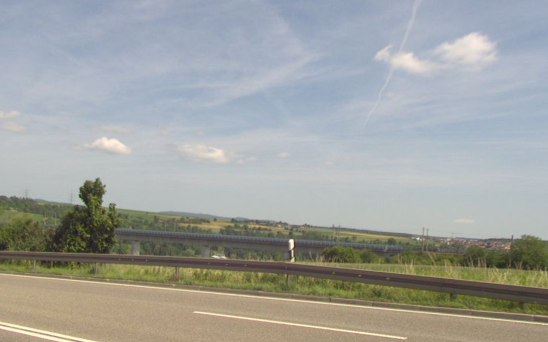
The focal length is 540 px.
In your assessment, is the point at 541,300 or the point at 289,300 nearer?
the point at 541,300

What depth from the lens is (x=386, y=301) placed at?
11.7 meters

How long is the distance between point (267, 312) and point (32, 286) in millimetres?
9219

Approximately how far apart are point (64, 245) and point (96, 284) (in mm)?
6821

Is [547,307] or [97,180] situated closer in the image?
[547,307]

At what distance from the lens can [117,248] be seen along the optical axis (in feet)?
73.9

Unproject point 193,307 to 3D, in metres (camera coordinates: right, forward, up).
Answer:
(-1.70, 11.05, -2.79)

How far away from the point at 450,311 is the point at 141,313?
5.97m

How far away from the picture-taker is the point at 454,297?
1128 cm

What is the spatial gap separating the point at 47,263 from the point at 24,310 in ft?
32.4

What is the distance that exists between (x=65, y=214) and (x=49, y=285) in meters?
8.15

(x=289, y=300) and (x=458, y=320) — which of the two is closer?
(x=458, y=320)

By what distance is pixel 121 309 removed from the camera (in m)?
10.4

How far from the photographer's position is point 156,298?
12.6 metres

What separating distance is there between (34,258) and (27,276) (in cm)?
95

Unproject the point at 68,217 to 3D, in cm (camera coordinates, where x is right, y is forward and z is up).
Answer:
(-930, 2353, -200)

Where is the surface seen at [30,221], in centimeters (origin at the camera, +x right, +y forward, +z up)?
(-1247, 2639, -246)

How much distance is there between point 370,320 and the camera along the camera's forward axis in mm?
9499

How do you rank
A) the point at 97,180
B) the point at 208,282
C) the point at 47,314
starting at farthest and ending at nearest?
the point at 97,180 → the point at 208,282 → the point at 47,314

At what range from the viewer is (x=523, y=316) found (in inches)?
392

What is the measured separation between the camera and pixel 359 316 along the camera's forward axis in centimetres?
999

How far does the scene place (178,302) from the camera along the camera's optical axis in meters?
11.8

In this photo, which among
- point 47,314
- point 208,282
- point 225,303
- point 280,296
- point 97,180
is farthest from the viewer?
point 97,180
